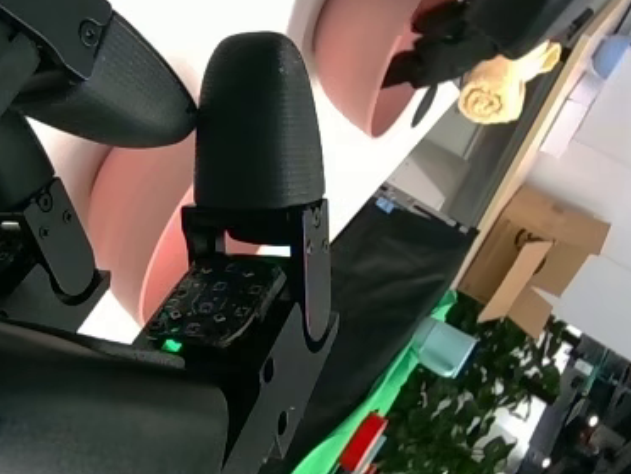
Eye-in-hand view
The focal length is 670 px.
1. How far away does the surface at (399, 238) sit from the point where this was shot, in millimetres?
I'd say 1132 millimetres.
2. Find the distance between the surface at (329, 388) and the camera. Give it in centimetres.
About 112 centimetres from the camera.
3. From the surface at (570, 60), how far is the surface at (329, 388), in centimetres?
It comes to 102 centimetres.
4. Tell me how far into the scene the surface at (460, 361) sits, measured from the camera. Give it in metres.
I'd say 1.11 metres.
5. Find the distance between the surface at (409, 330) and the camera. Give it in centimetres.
115 centimetres or so.
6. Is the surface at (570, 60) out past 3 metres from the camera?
No.
